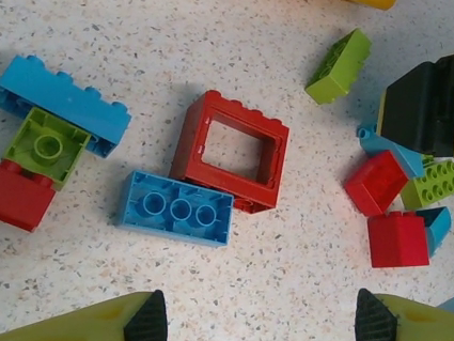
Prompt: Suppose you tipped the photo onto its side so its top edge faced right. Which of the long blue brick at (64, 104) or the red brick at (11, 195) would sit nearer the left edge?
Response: the red brick

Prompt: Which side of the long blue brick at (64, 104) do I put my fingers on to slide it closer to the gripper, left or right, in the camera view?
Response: left

